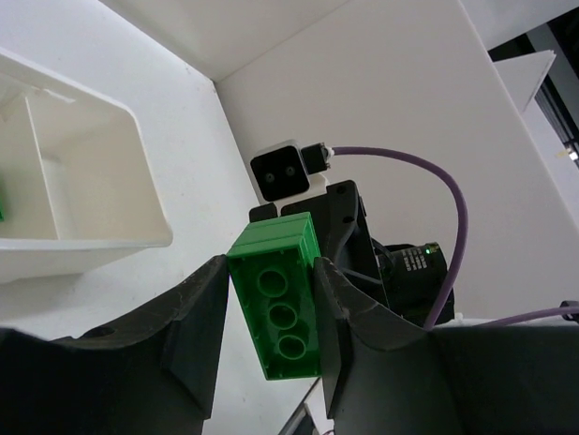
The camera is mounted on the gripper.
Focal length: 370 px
What's the length of the vector from the spot at (120, 164) to the spot at (264, 409), in inches? No need to be exact. Tell me briefly.
About 15 inches apart.
What's the length of the vector from the spot at (163, 90) to the spot at (476, 257), in inches? No need to be exact. Tell me briefly.
About 26 inches apart.
What's the length of the vector from the spot at (30, 200) to the spot at (295, 119), in inches? No need to be exact. Tell me briefly.
About 25 inches apart.
camera to the spot at (552, 87) distance pls
Use inches. No need to be exact. Tell me briefly.
The spot at (552, 87) sits about 129 inches away.
Find the depth of the spot at (30, 200). Use inches. No need to be exact. Tell me briefly.
Estimated at 10 inches.
Let me know the depth of the spot at (120, 164). Use inches. No need to be exact. Tell me briefly.
It's roughly 13 inches from the lens.
the spot at (476, 257) or the spot at (264, 409) nearer to camera
Tell me briefly.
The closer one is the spot at (264, 409).
How much further away from here is the spot at (295, 119) than the spot at (163, 90), in inches? No need to be exact. Tell me briefly.
Roughly 9 inches.
